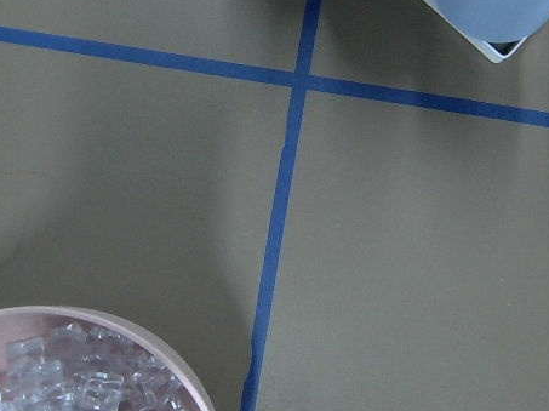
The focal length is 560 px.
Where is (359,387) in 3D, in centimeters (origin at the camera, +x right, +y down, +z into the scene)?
(5.8, 12.4, 38.2)

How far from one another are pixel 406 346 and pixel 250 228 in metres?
0.13

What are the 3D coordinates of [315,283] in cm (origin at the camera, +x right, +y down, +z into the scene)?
(2.8, 5.3, 38.1)

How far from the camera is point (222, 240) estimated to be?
0.38 meters

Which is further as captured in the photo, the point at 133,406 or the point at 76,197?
the point at 76,197

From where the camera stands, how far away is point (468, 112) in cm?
37.5

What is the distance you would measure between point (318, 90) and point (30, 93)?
0.20 m

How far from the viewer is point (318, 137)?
14.89 inches

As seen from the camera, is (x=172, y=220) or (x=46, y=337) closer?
(x=46, y=337)

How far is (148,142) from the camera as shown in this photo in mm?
381

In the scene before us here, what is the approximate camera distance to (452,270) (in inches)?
14.89

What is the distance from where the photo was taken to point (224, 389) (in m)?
0.38

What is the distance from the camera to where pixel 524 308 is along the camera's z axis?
0.38m

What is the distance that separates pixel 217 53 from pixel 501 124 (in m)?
0.20

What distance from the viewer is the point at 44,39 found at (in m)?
0.38

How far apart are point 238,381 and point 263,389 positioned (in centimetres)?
1.8

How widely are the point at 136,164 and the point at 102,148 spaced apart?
2.5 centimetres

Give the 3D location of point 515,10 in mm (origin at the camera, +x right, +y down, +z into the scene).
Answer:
(123, -99, 281)

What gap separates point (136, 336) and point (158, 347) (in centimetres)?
2.0

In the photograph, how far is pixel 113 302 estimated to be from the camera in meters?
0.38

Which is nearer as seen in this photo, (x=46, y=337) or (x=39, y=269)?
(x=46, y=337)
